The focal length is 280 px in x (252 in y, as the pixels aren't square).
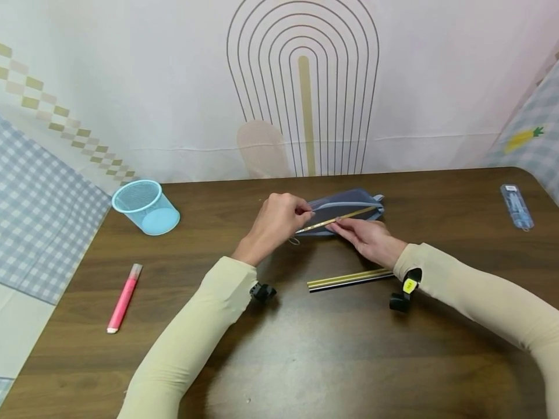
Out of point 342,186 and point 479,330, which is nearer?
point 479,330

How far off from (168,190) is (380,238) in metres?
0.528

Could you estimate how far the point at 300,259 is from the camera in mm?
540

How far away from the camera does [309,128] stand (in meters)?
0.566

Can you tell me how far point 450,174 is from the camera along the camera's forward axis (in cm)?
62.6

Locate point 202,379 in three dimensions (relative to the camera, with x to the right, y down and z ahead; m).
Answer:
(-0.113, 0.280, 0.431)

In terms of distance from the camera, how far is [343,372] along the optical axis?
411 millimetres

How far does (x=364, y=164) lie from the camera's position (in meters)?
0.646

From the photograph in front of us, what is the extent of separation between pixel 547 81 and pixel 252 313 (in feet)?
2.234

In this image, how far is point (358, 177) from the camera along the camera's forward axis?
67.9 cm

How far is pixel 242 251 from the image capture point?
42.1cm

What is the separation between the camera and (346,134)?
0.569 meters

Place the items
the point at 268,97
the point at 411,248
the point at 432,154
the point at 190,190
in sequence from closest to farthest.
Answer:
the point at 411,248 < the point at 268,97 < the point at 432,154 < the point at 190,190

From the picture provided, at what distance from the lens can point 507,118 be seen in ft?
1.676

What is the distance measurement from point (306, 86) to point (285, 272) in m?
0.375

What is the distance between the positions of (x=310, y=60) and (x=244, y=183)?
345mm

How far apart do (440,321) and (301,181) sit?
1.413 feet

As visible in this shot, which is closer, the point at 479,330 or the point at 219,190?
the point at 479,330

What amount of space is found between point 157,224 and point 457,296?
1.900 ft

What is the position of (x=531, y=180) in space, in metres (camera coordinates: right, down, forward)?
(0.587, -0.075, 0.583)

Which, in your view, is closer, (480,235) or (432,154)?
(480,235)

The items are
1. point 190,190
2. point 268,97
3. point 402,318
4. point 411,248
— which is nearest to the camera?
point 411,248

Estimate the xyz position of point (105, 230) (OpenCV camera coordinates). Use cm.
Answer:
(-37.1, 5.0, 65.2)
